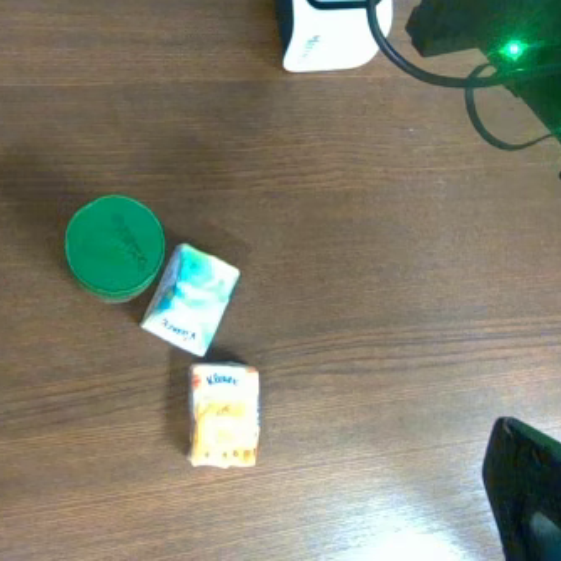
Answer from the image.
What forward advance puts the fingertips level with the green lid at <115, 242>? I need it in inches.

10 inches

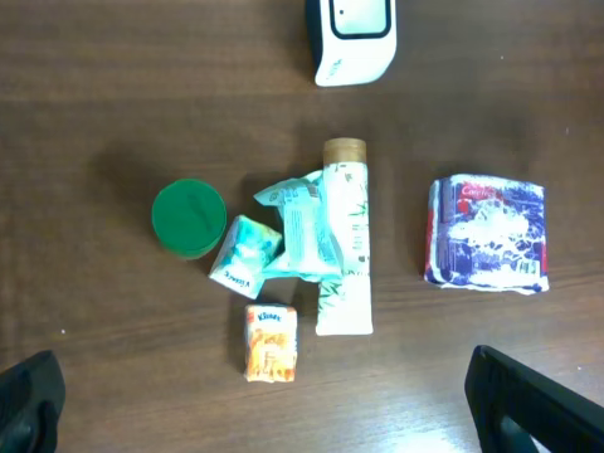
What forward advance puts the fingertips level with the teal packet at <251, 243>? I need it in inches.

12 inches

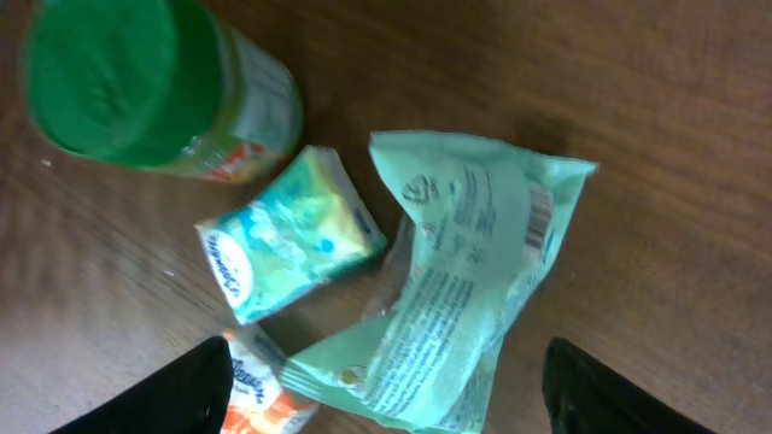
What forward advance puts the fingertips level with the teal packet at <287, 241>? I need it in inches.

3 inches

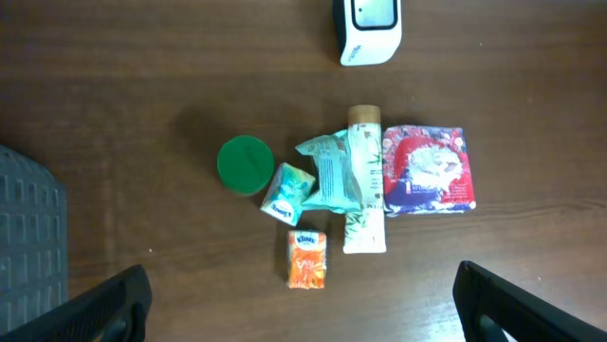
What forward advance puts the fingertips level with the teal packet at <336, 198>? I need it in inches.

11 inches

